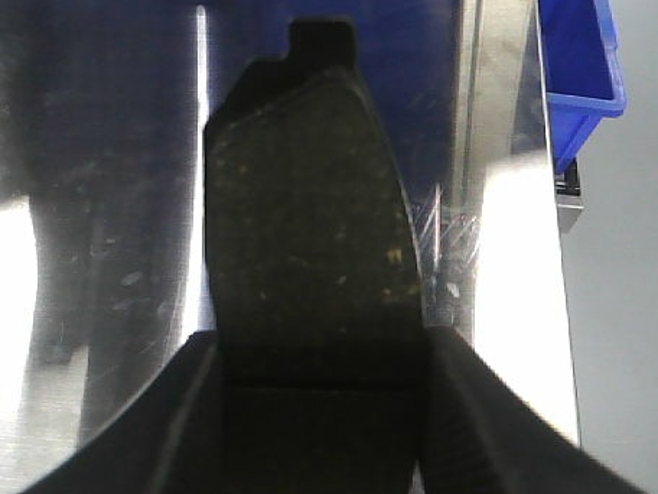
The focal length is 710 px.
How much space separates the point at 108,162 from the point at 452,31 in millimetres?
203

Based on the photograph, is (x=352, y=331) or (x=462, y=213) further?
(x=462, y=213)

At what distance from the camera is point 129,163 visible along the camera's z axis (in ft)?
1.186

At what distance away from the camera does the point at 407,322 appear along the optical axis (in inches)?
4.55

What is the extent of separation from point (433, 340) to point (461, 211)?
0.218 metres

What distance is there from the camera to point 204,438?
99 mm

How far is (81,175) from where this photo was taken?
1.172 feet

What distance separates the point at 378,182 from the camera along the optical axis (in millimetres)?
110

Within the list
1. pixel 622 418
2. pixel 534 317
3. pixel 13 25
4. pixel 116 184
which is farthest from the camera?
pixel 622 418

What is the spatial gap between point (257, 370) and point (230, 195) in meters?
0.029

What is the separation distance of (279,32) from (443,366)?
339 millimetres

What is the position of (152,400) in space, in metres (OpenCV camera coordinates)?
(-0.023, 0.020, 0.093)

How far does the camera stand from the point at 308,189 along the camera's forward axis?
11.3 cm

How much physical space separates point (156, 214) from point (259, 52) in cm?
12.1

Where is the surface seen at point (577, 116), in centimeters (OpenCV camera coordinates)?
(28.7, -15.1, 82.1)

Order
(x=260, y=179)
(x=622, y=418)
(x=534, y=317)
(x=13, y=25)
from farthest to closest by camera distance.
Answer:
1. (x=622, y=418)
2. (x=13, y=25)
3. (x=534, y=317)
4. (x=260, y=179)

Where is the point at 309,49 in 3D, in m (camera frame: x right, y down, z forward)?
(-0.003, -0.030, 0.106)

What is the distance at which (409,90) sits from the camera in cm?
37.5

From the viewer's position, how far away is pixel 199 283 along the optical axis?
1.033 feet

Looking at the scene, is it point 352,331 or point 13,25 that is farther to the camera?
point 13,25

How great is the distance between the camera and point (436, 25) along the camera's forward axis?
40.5 cm

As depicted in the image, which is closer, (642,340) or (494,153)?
(494,153)

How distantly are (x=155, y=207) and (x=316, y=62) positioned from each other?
252mm
